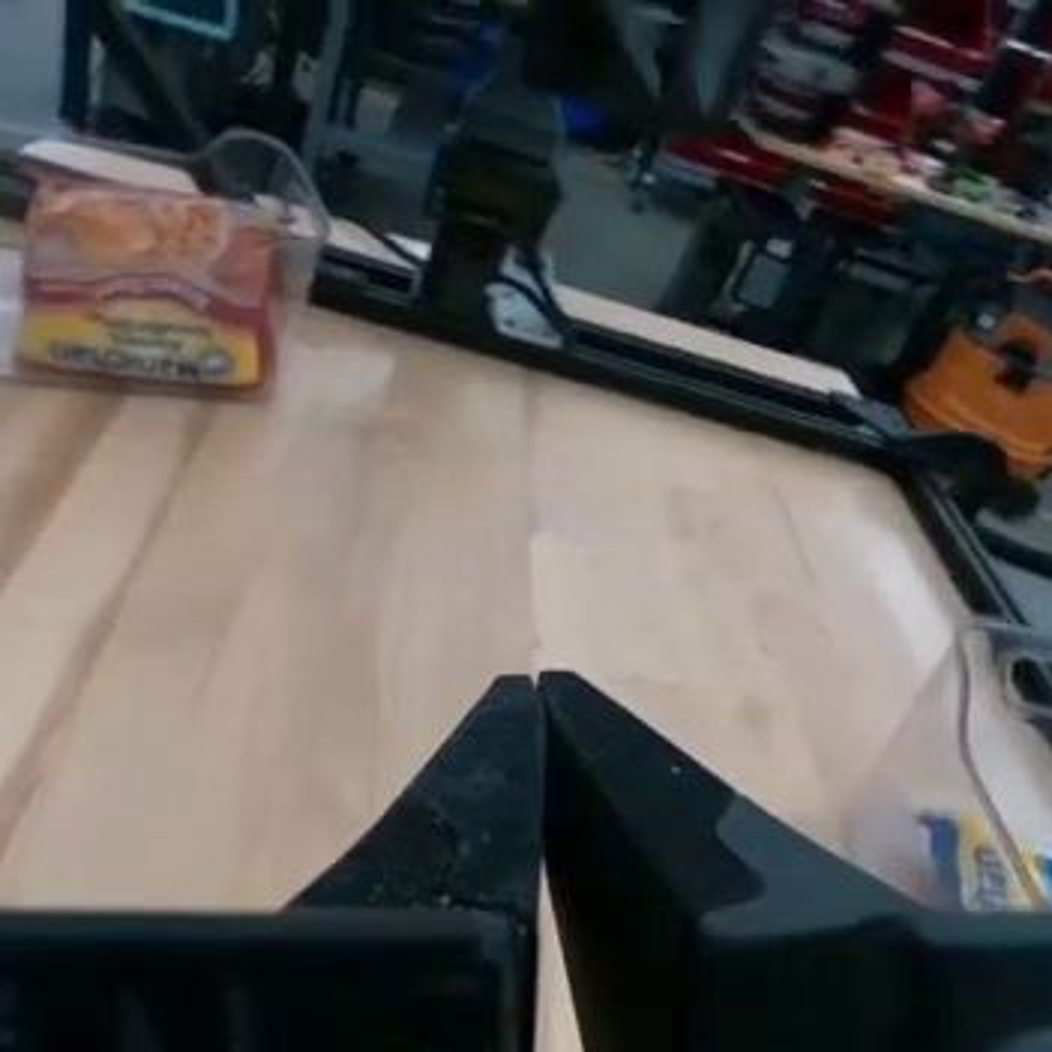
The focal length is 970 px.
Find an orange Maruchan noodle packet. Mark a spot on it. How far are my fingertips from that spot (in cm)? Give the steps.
Where the fingertips would meet: at (531, 709), depth ≈ 10.9 cm
Orange Maruchan noodle packet: at (148, 259), depth ≈ 48.2 cm
Ahead = object depth - fingertip depth = 48.2 - 10.9 = 37.3 cm
Right of the fingertips ≈ -15.5 cm
Down from the fingertips ≈ -16.0 cm
Distance = √(ahead² + right² + down²) = √(37.3² + (-15.5)² + (-16.0)²) = 43.4 cm
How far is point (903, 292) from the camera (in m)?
2.77
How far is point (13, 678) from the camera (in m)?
0.36
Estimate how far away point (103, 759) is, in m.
0.35
